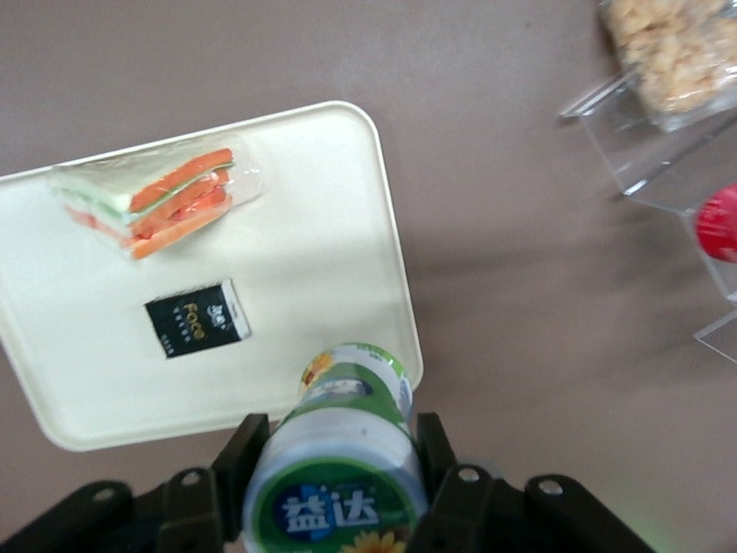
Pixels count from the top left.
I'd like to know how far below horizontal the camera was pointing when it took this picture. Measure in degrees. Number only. 74
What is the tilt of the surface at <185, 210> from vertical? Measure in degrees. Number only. 19
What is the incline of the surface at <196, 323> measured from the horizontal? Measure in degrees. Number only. 1
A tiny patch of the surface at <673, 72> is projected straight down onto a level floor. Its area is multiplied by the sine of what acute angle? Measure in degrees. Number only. 64
